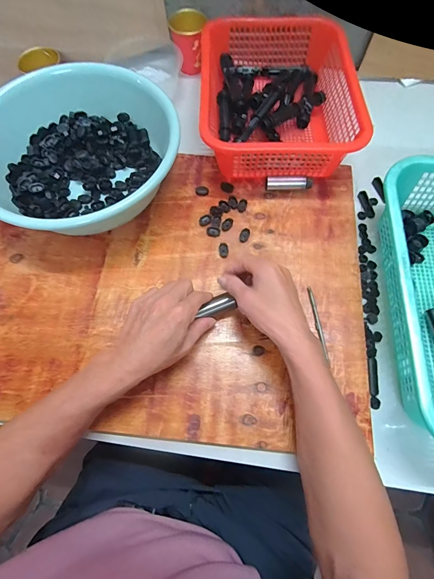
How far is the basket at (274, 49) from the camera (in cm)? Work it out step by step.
Opposite edges: (198, 125), (372, 124)
Real span ≈ 30.1 cm
Apparent span = √((372 - 198)² + (125 - 124)²) = 174 px
Focal length ≈ 310 px
Distance from the camera = focal length × real span / apparent span = 310 × 30.1 / 174 = 53.6 cm
